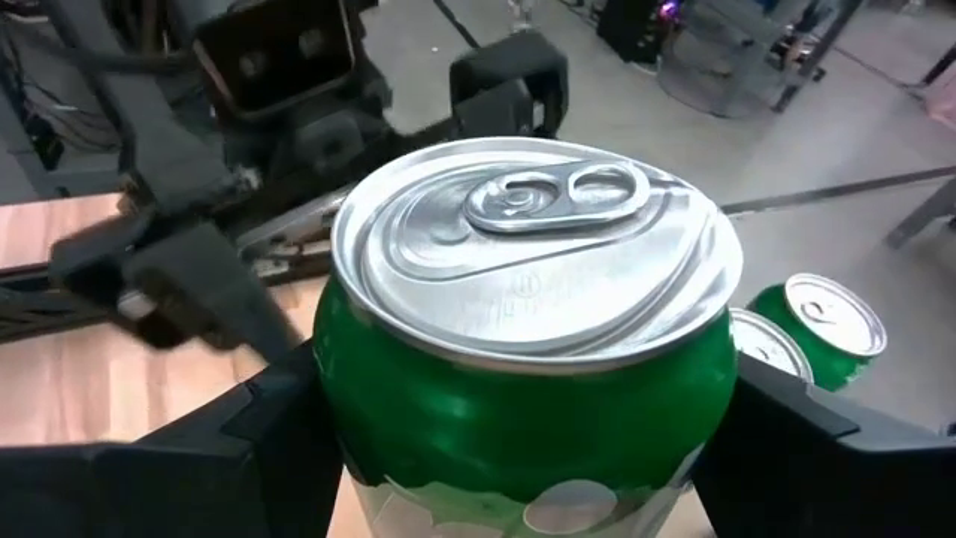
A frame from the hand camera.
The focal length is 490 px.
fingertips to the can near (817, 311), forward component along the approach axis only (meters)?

0.135

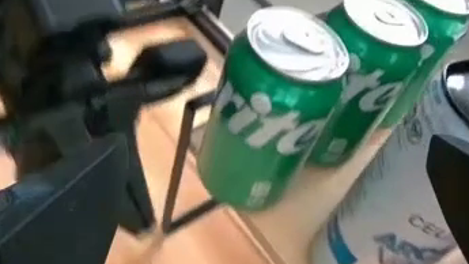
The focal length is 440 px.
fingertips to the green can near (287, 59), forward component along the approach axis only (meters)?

0.109

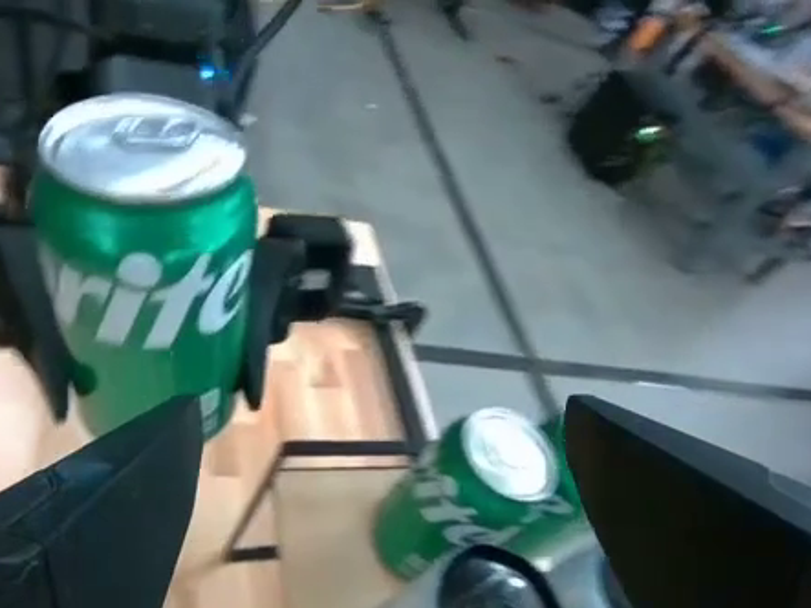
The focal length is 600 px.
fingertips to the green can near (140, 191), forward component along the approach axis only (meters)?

0.057

